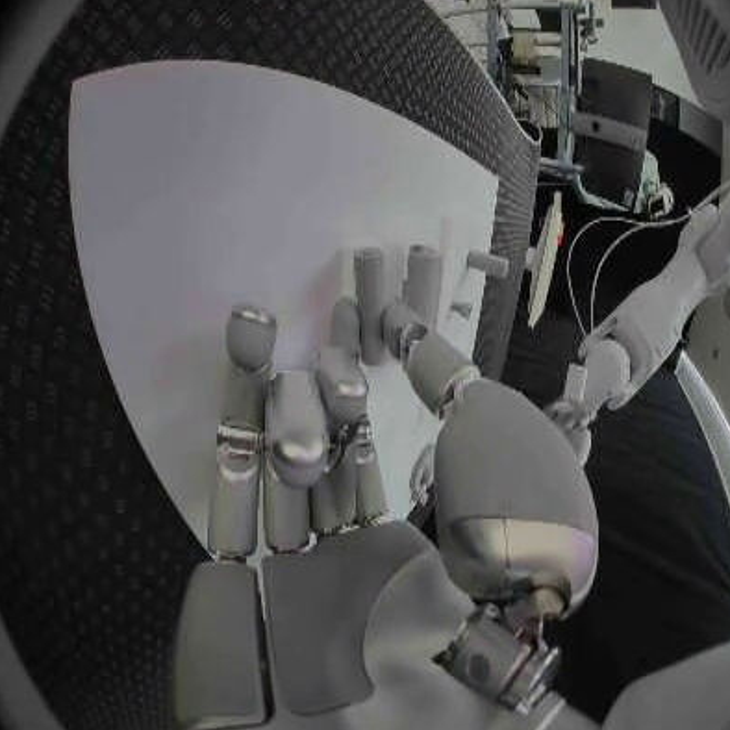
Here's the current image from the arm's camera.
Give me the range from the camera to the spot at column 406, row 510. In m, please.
About 0.340 metres.
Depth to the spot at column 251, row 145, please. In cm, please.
Close to 8.0 centimetres.
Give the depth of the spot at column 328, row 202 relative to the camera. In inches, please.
Around 4.5 inches.
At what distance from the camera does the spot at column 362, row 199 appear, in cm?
The camera is 12.9 centimetres from the spot at column 362, row 199.
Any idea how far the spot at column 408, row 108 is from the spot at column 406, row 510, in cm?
I'd say 37.8 centimetres.
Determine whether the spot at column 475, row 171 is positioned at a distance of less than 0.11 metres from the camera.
No.
